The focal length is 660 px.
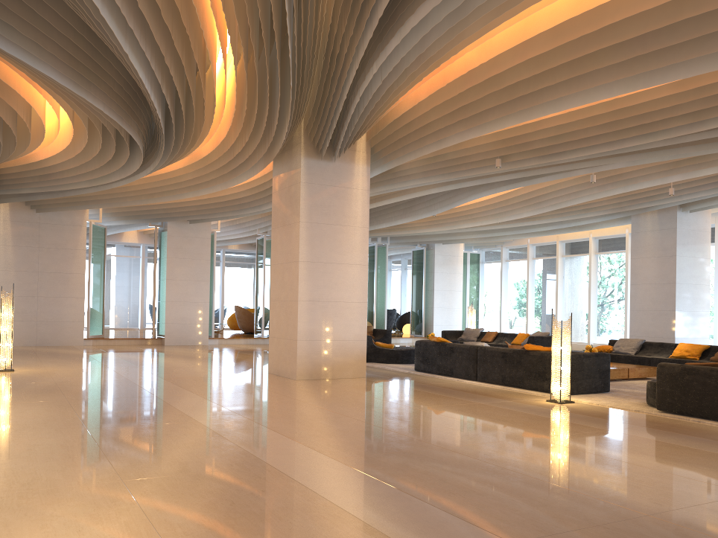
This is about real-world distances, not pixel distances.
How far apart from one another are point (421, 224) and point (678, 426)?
13.5 metres

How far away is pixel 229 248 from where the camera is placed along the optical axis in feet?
89.2

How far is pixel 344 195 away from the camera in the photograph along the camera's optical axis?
428 inches

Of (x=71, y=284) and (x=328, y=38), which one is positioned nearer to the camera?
(x=328, y=38)

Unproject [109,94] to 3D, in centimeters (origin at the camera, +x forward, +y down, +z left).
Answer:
(823, -211, 303)

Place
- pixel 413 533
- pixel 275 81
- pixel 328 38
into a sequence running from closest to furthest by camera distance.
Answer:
pixel 413 533
pixel 328 38
pixel 275 81

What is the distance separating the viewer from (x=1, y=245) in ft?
56.7

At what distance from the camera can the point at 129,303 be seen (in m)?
25.8

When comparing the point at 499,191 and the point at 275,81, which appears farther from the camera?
the point at 499,191

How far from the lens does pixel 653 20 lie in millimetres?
6111

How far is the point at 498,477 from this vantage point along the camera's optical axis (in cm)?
444

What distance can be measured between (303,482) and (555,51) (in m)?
5.26

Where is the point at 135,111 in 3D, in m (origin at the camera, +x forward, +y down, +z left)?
(9.16, -2.12, 3.03)

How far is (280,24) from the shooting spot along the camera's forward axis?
23.4 ft

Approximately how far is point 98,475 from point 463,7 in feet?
15.4

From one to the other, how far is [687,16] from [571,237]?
15590 millimetres

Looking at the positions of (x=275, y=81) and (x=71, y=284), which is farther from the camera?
(x=71, y=284)

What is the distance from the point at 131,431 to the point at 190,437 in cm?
60

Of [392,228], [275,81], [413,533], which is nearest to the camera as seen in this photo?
[413,533]

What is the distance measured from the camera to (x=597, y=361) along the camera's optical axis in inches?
360

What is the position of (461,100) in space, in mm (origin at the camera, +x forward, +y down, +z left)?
(8505, -2140, -1307)

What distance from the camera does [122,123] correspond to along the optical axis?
29.5 ft

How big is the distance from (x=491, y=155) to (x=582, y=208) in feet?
19.5
